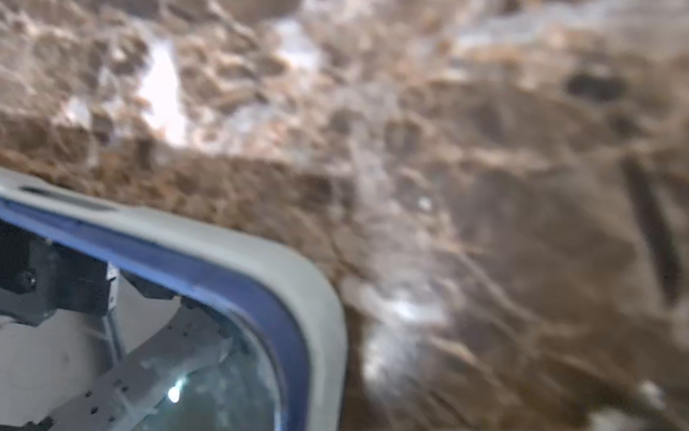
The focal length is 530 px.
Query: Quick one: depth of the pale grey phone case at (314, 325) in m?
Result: 0.075 meters
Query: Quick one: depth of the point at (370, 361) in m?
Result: 0.081 meters
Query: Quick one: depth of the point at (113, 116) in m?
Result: 0.089 meters
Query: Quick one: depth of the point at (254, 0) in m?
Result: 0.075 meters
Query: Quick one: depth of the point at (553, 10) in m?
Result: 0.062 meters
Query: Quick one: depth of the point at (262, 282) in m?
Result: 0.074 meters
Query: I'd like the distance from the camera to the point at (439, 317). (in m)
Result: 0.075 meters
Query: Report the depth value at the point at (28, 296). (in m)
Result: 0.101 meters
